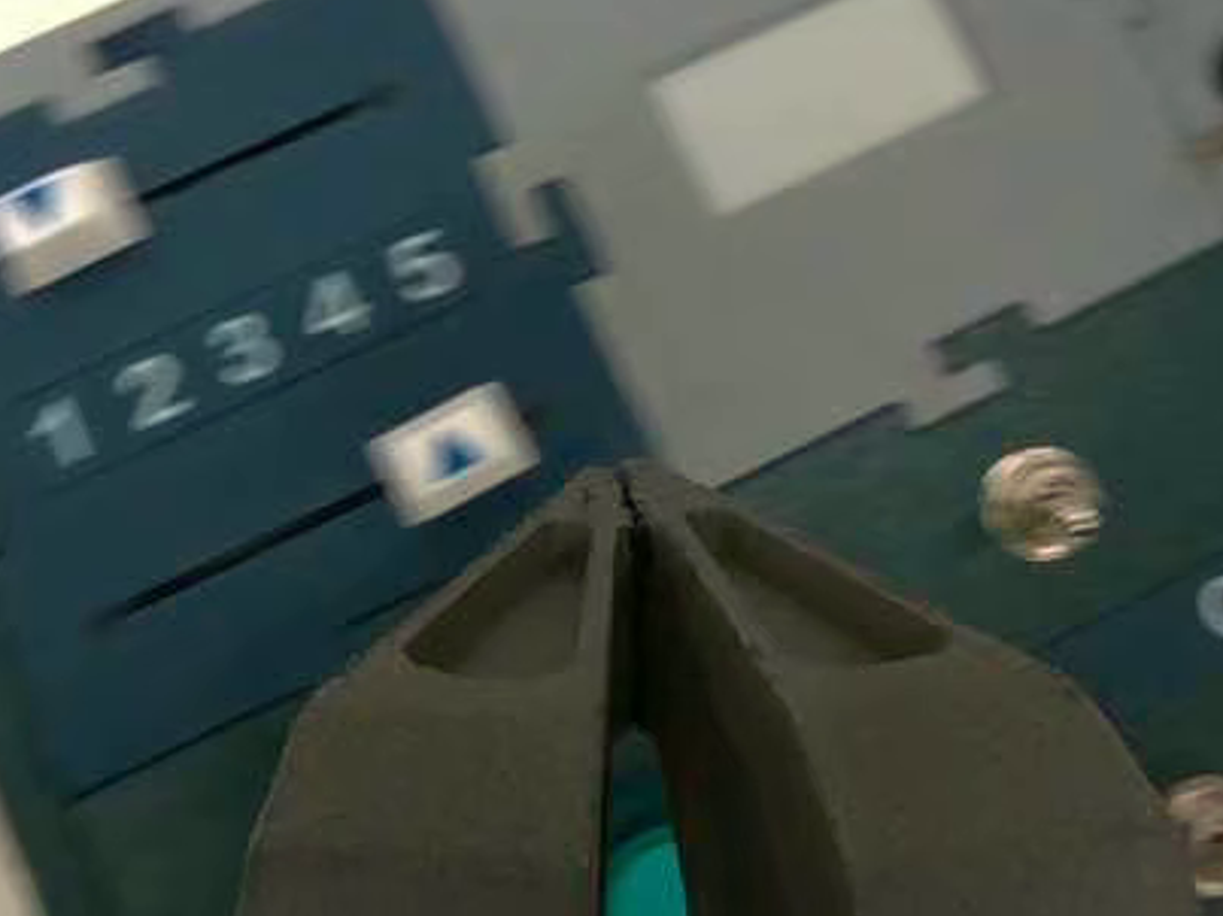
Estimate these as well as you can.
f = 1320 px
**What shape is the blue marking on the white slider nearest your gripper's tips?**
Triangle

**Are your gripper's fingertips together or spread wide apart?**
Your gripper's fingertips are together.

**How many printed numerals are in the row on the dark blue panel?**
There are five numerals in the row.

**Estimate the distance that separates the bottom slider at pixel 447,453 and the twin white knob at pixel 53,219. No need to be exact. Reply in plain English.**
My estimate is 66 mm.

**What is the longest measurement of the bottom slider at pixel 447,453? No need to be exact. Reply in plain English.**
Around 22 mm, longest side.

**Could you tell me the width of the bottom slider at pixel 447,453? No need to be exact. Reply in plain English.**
Around 14 mm, I'd say.

